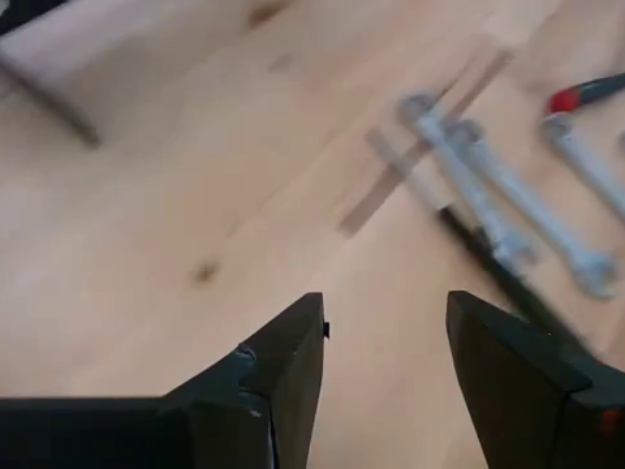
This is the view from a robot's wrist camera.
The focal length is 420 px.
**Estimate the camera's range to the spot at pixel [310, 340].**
Roughly 8.8 cm

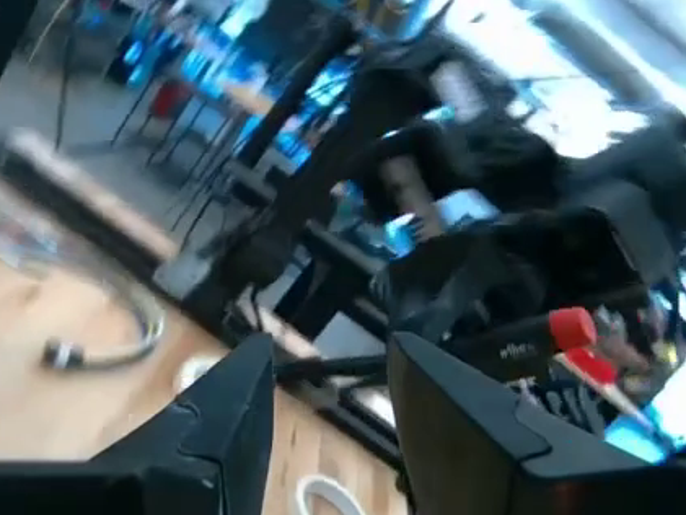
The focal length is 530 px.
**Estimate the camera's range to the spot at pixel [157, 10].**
Roughly 406.6 cm

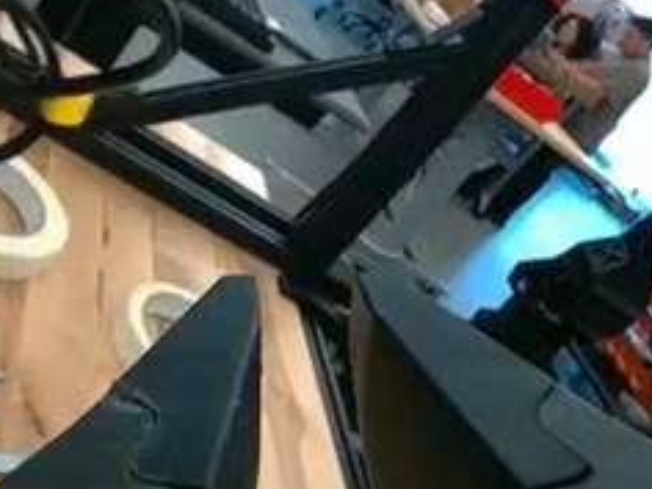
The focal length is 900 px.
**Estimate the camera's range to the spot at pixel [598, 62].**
Roughly 419.1 cm

